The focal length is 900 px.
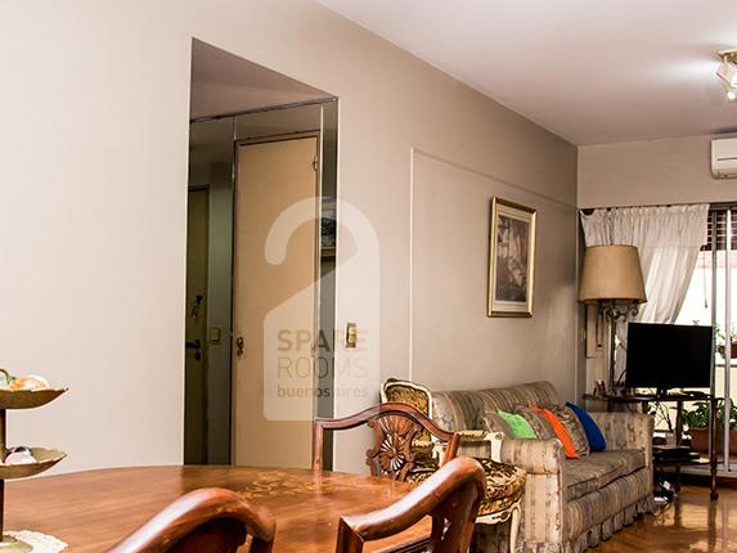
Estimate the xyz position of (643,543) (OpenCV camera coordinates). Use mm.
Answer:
(1649, 1604, 5436)

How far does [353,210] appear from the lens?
15.8ft

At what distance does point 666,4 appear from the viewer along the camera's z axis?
4633mm

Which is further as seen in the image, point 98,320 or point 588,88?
point 588,88

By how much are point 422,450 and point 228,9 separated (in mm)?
2382

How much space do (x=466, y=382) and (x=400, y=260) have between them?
1.19 meters

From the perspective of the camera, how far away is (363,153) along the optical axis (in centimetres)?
490

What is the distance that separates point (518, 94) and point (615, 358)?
9.17 feet

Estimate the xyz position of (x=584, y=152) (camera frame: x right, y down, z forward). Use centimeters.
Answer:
(192, -110, 820)

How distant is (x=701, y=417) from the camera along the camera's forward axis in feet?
25.4

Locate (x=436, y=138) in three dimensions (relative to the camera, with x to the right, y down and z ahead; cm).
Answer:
(42, -85, 564)

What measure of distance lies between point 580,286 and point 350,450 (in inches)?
139

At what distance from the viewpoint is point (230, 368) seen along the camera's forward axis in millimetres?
5311

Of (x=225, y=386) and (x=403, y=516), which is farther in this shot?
(x=225, y=386)

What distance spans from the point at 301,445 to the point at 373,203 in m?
1.39

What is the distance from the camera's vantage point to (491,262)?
6317mm

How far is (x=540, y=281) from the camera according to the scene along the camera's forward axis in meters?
7.23

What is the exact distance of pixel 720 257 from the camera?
25.7 feet

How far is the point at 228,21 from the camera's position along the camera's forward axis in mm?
3967

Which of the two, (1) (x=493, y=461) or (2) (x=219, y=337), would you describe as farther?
(2) (x=219, y=337)

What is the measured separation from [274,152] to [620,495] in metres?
3.02

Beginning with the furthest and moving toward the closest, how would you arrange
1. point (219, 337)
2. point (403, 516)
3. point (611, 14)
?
point (219, 337)
point (611, 14)
point (403, 516)

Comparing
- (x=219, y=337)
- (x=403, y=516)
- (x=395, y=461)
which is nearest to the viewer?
(x=403, y=516)
